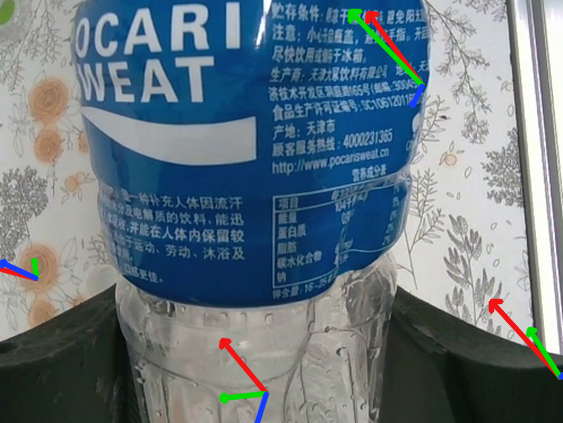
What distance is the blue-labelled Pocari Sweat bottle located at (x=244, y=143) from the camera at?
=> 2.4 inches
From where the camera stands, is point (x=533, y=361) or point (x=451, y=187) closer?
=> Point (x=533, y=361)
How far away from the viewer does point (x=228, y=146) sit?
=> 2.4 inches
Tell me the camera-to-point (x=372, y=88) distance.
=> 2.7 inches
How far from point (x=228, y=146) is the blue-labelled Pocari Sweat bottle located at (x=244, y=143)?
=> 0.1 inches
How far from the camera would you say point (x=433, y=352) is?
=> 2.9 inches
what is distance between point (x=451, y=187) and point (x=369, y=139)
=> 10.5 inches
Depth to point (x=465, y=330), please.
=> 3.4 inches
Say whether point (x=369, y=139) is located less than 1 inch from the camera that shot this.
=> No
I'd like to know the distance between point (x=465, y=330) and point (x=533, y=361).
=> 0.8 inches
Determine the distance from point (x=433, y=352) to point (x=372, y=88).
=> 1.7 inches
